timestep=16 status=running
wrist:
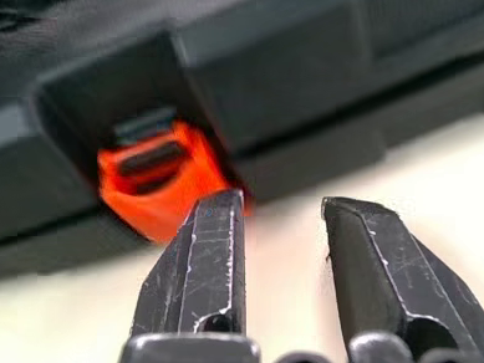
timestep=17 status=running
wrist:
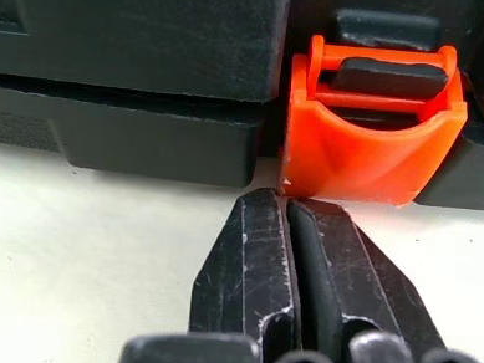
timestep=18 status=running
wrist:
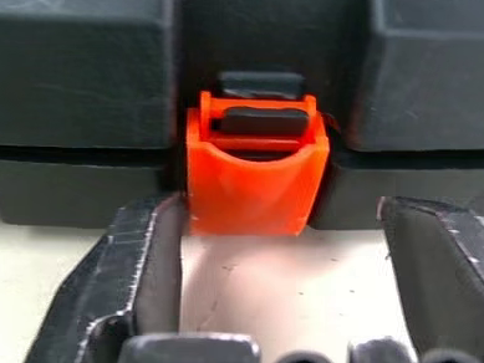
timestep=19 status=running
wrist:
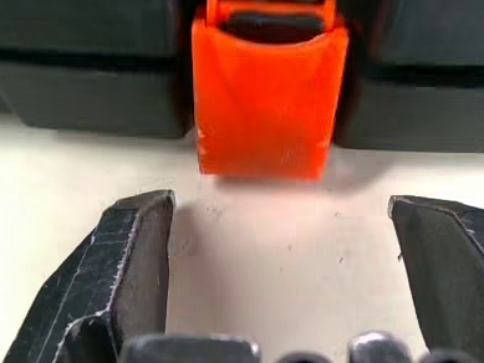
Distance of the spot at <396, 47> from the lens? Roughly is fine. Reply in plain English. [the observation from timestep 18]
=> 78 millimeters, roughly.
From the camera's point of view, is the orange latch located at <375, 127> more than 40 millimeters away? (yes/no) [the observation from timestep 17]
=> yes
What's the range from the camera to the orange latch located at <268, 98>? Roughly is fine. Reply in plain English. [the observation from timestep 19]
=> Roughly 88 millimeters.
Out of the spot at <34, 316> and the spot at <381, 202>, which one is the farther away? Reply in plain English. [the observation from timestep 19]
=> Farther: the spot at <381, 202>
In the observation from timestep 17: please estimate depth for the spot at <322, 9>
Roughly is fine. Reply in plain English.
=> Maybe 71 millimeters.
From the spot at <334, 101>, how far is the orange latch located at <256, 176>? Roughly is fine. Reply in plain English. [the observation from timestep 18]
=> 22 millimeters
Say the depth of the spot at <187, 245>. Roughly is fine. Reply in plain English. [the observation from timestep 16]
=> Roughly 78 millimeters from the viewpoint.
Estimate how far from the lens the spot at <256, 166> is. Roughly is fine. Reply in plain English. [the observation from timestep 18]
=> The camera is 88 millimeters from the spot at <256, 166>.
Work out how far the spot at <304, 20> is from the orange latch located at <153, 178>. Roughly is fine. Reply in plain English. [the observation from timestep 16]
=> roughly 48 millimeters
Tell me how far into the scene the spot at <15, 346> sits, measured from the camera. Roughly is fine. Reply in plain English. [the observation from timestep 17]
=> 92 millimeters or so.
